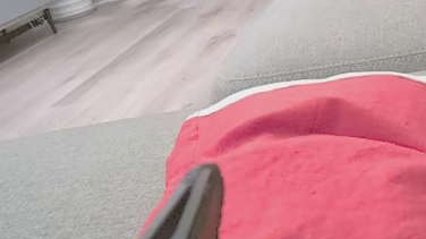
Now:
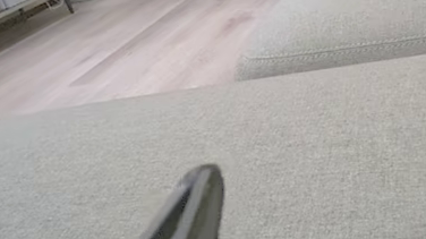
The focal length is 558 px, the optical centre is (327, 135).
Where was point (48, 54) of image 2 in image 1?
[30, 75]
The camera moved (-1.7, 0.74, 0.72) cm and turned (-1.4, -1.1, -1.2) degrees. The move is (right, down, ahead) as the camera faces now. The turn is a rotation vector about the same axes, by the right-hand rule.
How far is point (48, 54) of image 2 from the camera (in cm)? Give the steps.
Match in image 1: (30, 75)
Lens distortion: small
Corrected for the turn = (30, 75) rotated by (1.4, 1.1, 1.2) degrees = (44, 56)
Disparity in x = 44 - 48 = -4 px, too small to triangulate
Depth ≈ 236.1 cm
